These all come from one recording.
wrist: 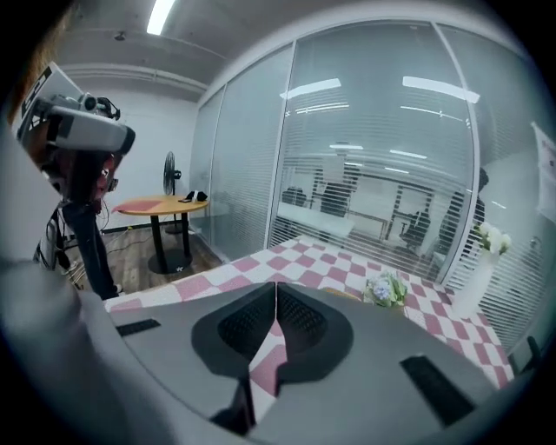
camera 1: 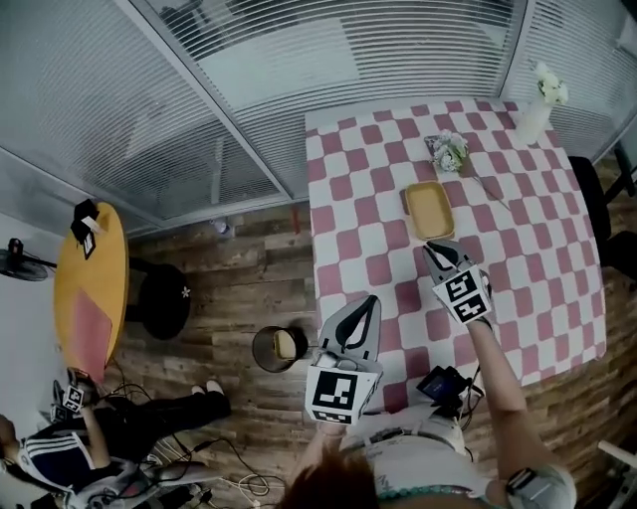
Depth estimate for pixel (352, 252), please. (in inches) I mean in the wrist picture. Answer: 23.5 inches.
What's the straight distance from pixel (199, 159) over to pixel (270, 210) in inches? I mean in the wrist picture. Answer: 66.8 inches.
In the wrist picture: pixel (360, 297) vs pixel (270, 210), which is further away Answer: Pixel (270, 210).
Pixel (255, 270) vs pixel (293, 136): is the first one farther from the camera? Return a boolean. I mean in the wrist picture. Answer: False
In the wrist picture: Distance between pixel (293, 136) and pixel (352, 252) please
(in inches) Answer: 29.9 inches.
